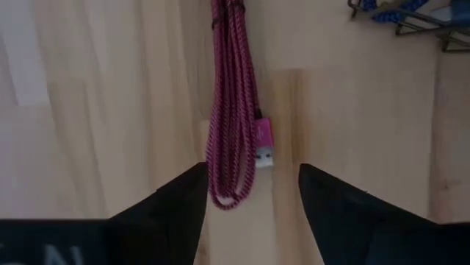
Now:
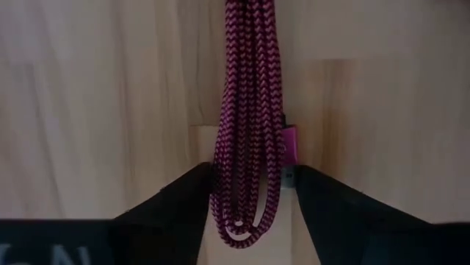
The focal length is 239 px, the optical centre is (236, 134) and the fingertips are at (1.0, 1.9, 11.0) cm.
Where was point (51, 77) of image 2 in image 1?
[97, 91]
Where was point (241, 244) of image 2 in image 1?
[227, 207]
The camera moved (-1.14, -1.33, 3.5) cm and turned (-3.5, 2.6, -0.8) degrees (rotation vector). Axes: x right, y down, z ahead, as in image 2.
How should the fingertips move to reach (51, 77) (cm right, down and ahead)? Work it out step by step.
Same point in image 1: (97, 91)
Lens distortion: small
With the camera's turn undone = (97, 91) rotated by (3.5, -2.6, 0.8) degrees = (81, 72)
Parallax in x = 81 - 51 = 30 px
Pixels from centre = 81 - 236 = -155 px
Depth = (focal length × move right - pixels from centre × move ahead) / parallax = (239 × (-1.14) - (-155) × 3.5) / 30 = (-272.46 - (-542.5)) / 30 = 270.04 / 30 = 9.0 cm
Right of the camera = (x - centre x) × depth / focal length = (51 - 236) × 9.0 / 239 = -7.0 cm
Down from the camera = (y - centre y) × depth / focal length = (77 - 134) × 9.0 / 239 = -2.1 cm
Offset = (right, down, depth) - fingertips = (-7.0, -2.1, 9.0) - (1.0, 1.9, 11.0) = (-8.0, -4.0, -2.0) cm
Is that point where the fingertips would close? no
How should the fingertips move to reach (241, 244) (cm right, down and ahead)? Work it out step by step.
Same point in image 1: (227, 207)
Lens distortion: small
With the camera's turn undone = (227, 207) rotated by (3.5, -2.6, 0.8) degrees = (215, 191)
Parallax in y = 191 - 244 = -53 px
Pixels from centre = 191 - 134 = 57 px
Depth = (focal length × move down - pixels from centre × move ahead) / parallax = (239 × (-1.33) - 57 × 3.5) / (-53) = (-317.87 - 199.5) / (-53) = -517.37 / (-53) = 9.8 cm
Right of the camera = (x - centre x) × depth / focal length = (241 - 236) × 9.8 / 239 = 0.2 cm
Down from the camera = (y - centre y) × depth / focal length = (244 - 134) × 9.8 / 239 = 4.5 cm
Offset = (right, down, depth) - fingertips = (0.2, 4.5, 9.8) - (1.0, 1.9, 11.0) = (-0.8, 2.6, -1.2) cm
Is that point where the fingertips would close? no
